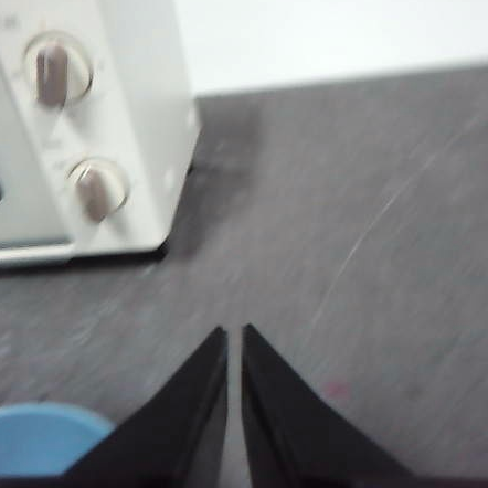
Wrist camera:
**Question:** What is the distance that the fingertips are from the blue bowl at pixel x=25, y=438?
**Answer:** 0.130 metres

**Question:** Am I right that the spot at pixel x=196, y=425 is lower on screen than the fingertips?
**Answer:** yes

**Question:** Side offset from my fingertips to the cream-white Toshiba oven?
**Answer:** left 0.116 metres

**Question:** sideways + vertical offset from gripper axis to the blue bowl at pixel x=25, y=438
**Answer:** left 0.084 metres; down 0.083 metres

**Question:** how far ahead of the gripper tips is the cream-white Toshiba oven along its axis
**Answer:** 0.190 metres

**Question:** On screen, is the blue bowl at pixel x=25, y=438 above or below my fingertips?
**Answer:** below

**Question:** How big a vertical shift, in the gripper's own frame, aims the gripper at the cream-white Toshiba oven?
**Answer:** up 0.017 metres

